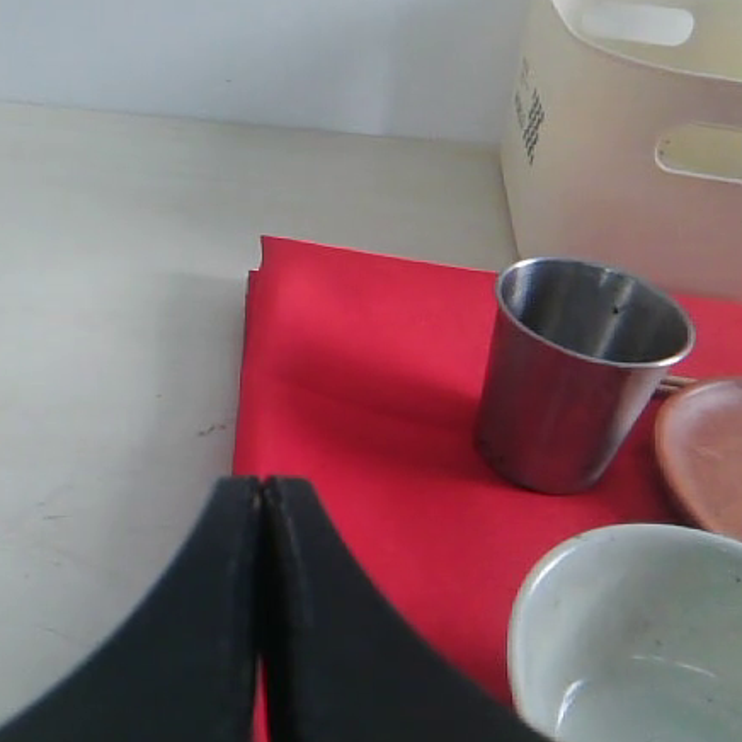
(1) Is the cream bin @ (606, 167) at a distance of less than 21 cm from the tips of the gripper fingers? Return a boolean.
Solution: false
